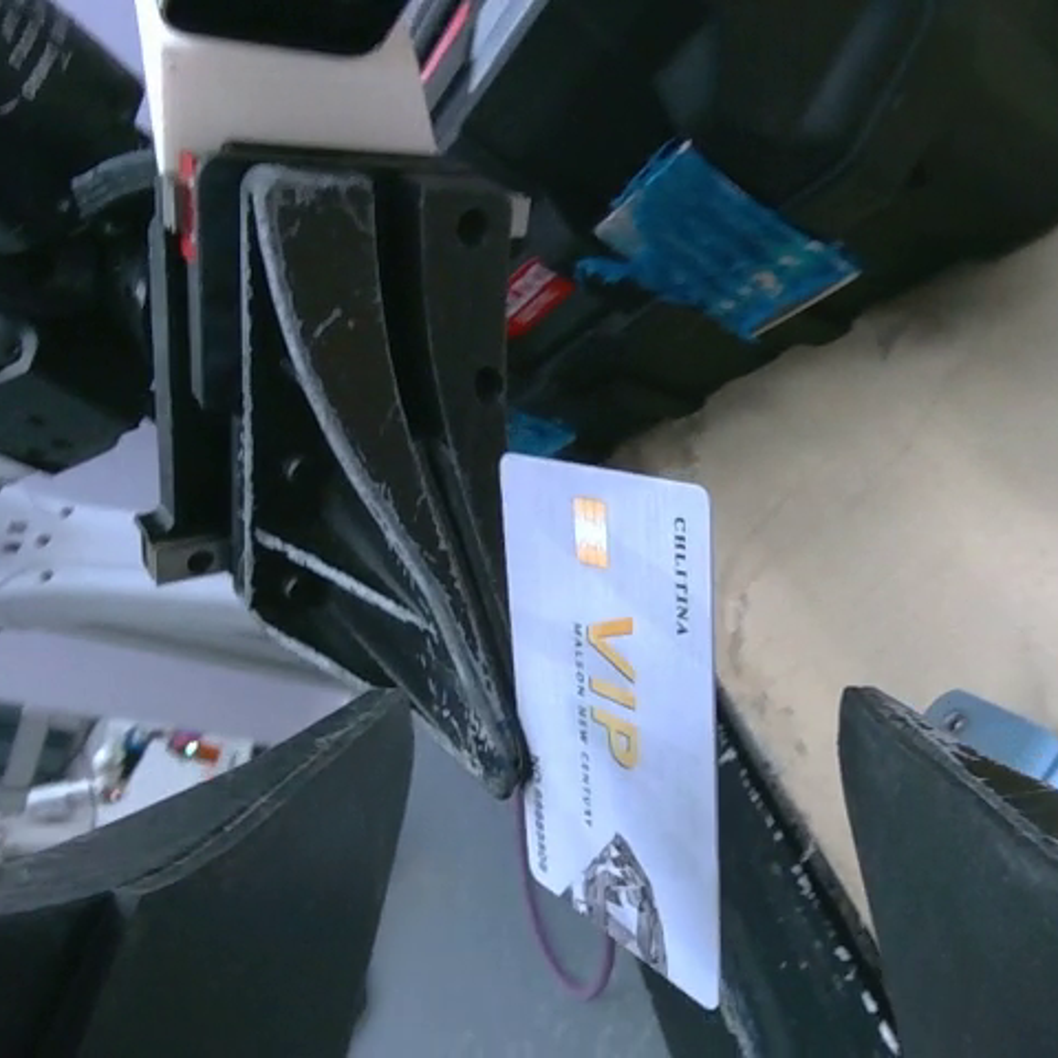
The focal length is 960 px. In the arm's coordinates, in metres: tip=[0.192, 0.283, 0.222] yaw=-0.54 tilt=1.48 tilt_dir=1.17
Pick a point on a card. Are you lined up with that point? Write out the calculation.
Card: at (605, 527)
Where the gripper would land if it went straight down: (646, 718)
Gap right in the image ≈ 0.009 m, ignoring height (the point only appears left of the landing spot because of the viewpoint)
Gap up in the image ≈ 0.025 m
Image right, in the arm's axes = (cos(yaw), sin(yaw)) = (cos(-0.54), sin(-0.54)) = (0.858, -0.514)
Image up, in the arm's axes = (-sin(yaw), cos(yaw)) = (0.514, 0.858)
Move = gap right × image right + gap up × image up = 0.009 × (0.858, -0.514) + 0.025 × (0.514, 0.858) = (0.021, 0.017) m
New position = tip + move = (0.192, 0.283) + (0.021, 0.017) = (0.213, 0.300) m
Length of the move = √(0.021² + 0.017²) = 0.027 m
Lined up (within 0.02 m)? 0.027 ≥ 0.02, so no
